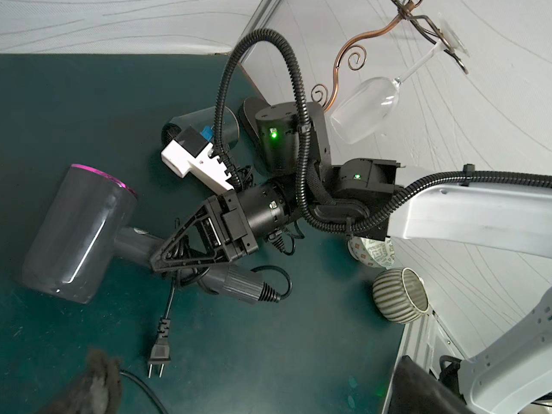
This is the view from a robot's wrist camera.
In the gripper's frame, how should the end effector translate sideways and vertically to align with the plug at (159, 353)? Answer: Left: 10.1 centimeters / down: 17.9 centimeters
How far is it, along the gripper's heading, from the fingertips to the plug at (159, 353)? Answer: 15.2 centimeters
